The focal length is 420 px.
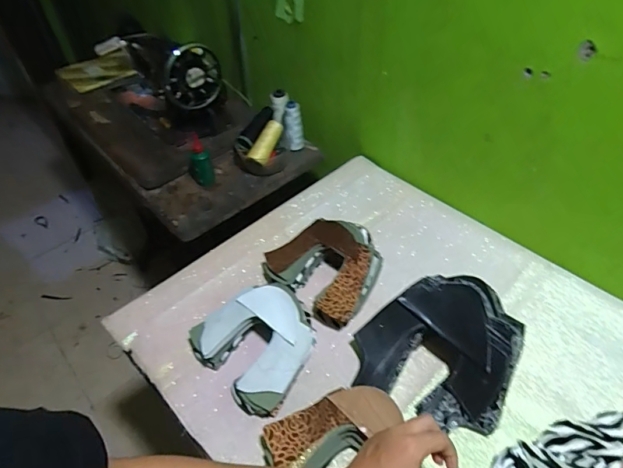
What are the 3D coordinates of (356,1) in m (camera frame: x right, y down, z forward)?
(0.081, -0.415, 0.745)

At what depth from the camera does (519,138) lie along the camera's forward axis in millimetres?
645

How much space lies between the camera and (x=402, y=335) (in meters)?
0.58

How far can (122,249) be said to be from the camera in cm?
162.2

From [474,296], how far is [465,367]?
0.09 meters

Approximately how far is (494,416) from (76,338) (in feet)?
4.64

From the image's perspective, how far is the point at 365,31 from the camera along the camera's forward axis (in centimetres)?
77.8

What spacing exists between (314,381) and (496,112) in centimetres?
48.8

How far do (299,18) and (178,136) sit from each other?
1.253ft

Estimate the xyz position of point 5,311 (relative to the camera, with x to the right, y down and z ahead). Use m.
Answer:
(-1.122, 0.283, 1.525)

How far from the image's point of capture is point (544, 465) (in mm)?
493

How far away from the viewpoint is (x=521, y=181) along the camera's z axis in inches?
27.34

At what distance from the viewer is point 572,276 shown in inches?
27.06

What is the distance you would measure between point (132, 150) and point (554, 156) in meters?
0.84

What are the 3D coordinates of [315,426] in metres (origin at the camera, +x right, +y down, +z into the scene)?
(0.005, 0.237, 0.514)

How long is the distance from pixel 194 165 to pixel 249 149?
0.404 feet

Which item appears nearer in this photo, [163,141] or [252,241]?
[252,241]

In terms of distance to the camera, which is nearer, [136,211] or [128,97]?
[128,97]

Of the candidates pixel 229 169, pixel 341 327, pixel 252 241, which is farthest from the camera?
pixel 229 169

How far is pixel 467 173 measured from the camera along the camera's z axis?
0.76 m

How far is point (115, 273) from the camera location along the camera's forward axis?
64.87 inches

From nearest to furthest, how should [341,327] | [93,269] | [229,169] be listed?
1. [341,327]
2. [229,169]
3. [93,269]

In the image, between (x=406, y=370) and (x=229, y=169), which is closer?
(x=406, y=370)
